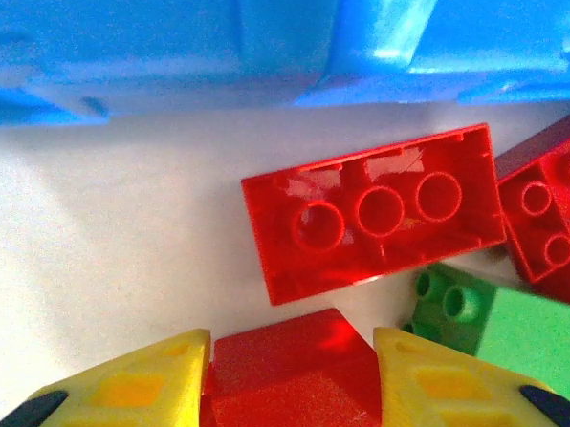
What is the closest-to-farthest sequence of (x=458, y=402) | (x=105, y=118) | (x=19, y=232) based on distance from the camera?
1. (x=458, y=402)
2. (x=105, y=118)
3. (x=19, y=232)

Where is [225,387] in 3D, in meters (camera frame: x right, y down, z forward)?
(-0.013, 0.038, 0.082)

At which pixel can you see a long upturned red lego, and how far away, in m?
[375,210], 0.095 m

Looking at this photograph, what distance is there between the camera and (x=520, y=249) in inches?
4.09

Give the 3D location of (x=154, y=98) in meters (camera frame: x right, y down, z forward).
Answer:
(-0.024, -0.021, 0.068)

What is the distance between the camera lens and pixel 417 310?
0.391 ft

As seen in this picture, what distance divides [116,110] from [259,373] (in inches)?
2.59

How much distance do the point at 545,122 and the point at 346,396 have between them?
0.352ft

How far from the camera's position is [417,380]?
67 millimetres

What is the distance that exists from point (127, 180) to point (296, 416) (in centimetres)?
7.4

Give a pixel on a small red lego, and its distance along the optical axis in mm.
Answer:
(295,376), 80 mm

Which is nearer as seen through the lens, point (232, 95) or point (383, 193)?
point (232, 95)

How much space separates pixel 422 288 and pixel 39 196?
0.376 feet

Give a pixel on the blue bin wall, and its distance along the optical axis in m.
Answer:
(267, 38), 0.048 m

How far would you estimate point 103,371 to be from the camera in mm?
71

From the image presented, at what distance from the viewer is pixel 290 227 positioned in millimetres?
91

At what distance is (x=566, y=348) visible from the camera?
94mm

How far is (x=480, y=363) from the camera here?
0.071 m

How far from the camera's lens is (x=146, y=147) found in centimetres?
10.5
